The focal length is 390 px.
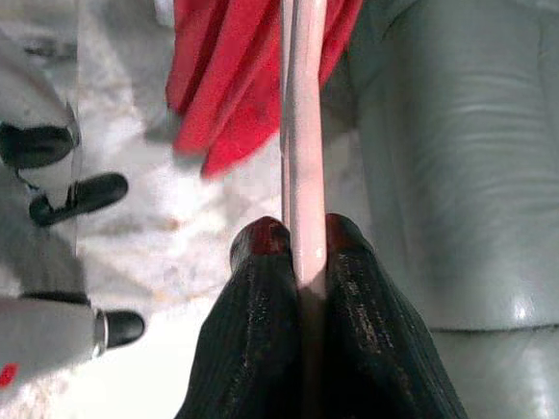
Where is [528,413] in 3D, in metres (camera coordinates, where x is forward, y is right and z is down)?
(0.491, 0.311, 0.255)

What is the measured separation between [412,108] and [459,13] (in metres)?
0.161

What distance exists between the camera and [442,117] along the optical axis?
583 millimetres

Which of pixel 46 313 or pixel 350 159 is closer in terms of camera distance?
pixel 46 313

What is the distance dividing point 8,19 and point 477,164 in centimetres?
96.9

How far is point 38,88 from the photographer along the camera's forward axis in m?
0.399

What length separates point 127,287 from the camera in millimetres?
728

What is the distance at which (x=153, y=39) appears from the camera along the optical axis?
0.876 m

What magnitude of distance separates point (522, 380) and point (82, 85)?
929mm

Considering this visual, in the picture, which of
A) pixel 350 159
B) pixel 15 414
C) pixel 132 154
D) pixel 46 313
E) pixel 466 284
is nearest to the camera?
pixel 46 313

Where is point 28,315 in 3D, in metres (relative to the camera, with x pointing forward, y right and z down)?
(0.324, -0.213, 0.090)

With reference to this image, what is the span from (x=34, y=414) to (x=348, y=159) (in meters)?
0.801

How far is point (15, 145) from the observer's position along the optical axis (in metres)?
0.424

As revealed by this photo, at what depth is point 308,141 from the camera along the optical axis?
3.20 inches

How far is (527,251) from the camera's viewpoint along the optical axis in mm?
528

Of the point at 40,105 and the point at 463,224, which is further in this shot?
the point at 463,224

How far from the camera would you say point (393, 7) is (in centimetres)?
67.3
